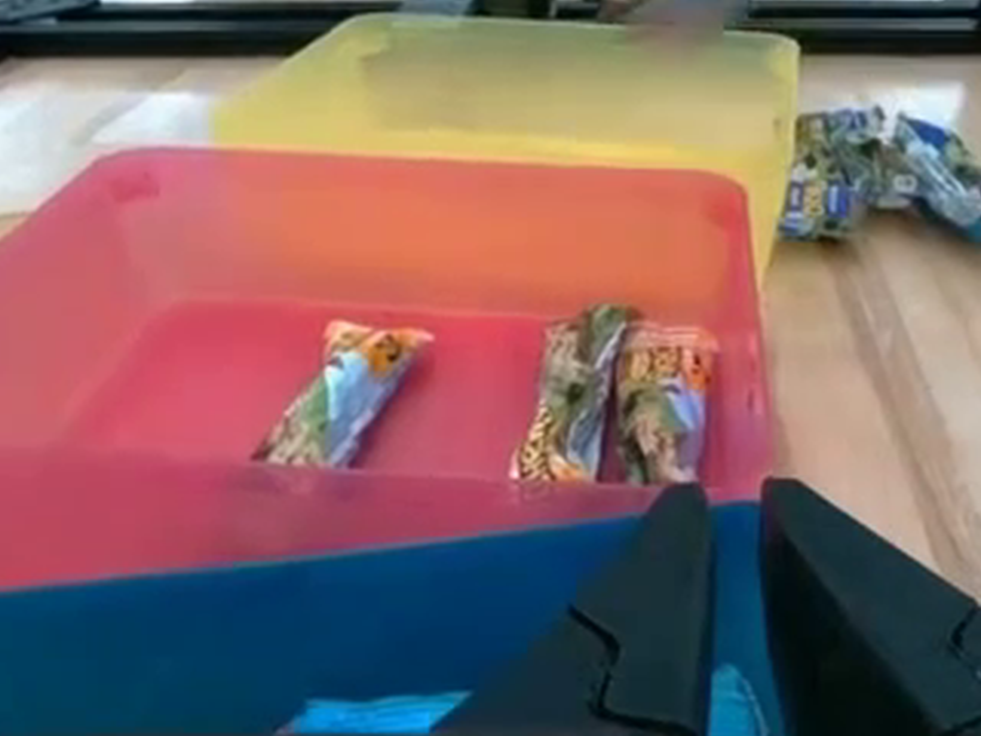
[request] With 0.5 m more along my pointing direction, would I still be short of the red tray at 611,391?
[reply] No.
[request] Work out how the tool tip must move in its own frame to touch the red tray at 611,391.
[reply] Left by 0.019 m / down by 0.080 m / forward by 0.225 m.
